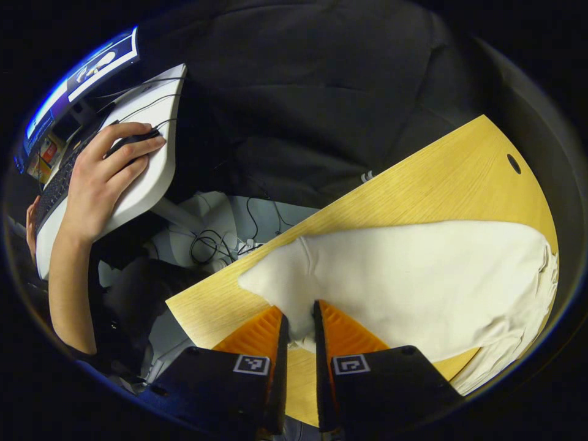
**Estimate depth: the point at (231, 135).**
757 millimetres

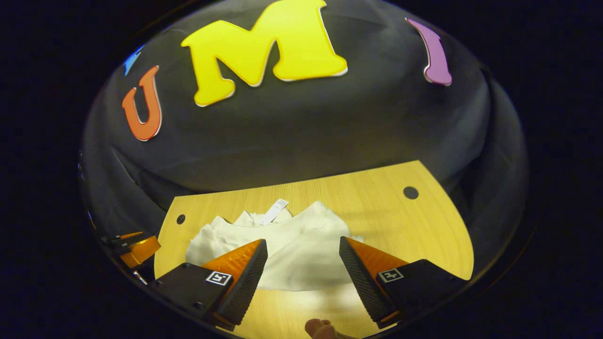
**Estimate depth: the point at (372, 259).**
89 millimetres

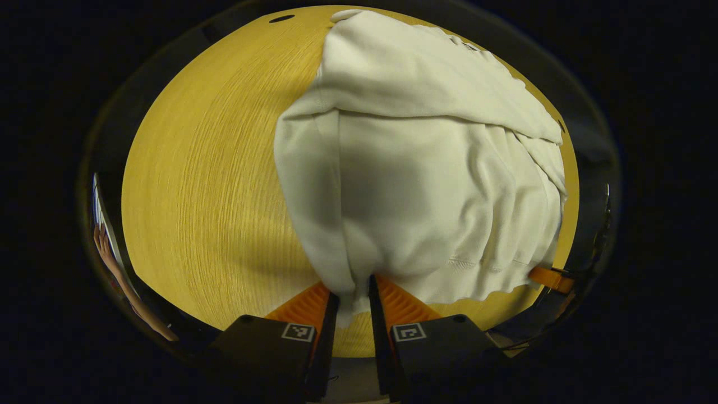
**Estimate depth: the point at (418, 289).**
156 millimetres

